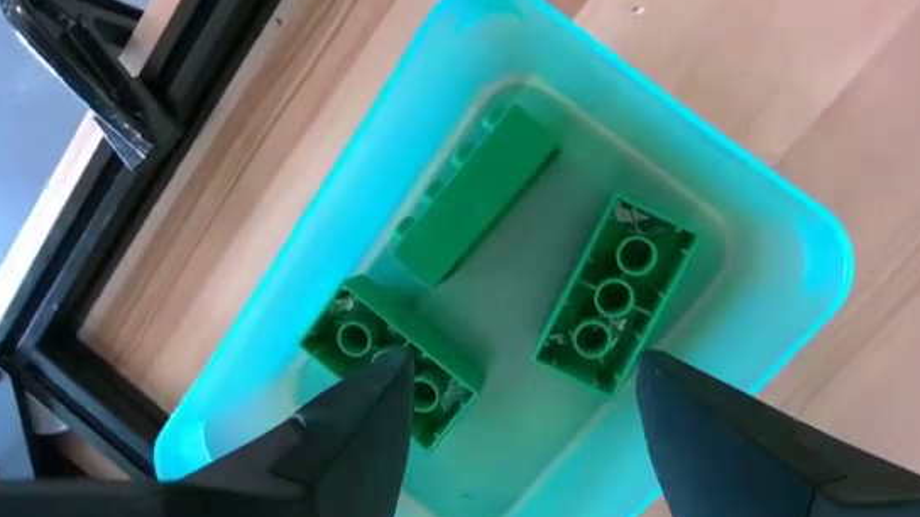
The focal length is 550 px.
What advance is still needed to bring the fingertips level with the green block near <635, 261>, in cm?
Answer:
8.5 centimeters
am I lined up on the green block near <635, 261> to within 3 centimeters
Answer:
nope
